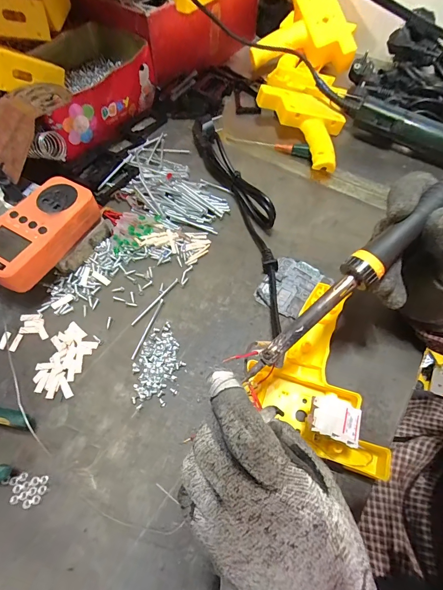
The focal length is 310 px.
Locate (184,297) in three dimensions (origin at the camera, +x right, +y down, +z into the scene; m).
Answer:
(-0.043, 0.004, 0.345)

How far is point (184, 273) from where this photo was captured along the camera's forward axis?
0.360 m

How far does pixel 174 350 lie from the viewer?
0.308 m

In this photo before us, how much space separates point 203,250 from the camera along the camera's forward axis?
1.224 feet

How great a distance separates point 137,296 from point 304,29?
0.522 metres

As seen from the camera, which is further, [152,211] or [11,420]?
[152,211]

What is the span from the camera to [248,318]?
13.11 inches

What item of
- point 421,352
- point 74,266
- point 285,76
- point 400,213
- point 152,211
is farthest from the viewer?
point 285,76

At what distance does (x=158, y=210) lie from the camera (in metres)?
0.396

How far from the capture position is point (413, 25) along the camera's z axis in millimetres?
528

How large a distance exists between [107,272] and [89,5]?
0.435 meters

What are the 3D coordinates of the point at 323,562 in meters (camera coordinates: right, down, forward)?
(0.046, 0.121, 0.137)

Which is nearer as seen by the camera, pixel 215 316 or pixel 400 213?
pixel 400 213

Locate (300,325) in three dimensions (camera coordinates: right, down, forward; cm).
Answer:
(5.5, 2.2, 22.1)

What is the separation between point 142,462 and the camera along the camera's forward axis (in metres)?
0.259

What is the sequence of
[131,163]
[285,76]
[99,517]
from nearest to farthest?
1. [99,517]
2. [131,163]
3. [285,76]

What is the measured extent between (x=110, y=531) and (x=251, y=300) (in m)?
0.243

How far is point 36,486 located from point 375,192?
502mm

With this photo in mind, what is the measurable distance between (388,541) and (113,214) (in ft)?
1.610

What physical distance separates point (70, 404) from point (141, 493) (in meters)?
0.104

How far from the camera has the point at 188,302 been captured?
0.342m

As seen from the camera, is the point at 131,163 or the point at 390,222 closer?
the point at 390,222

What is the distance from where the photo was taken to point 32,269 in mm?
296
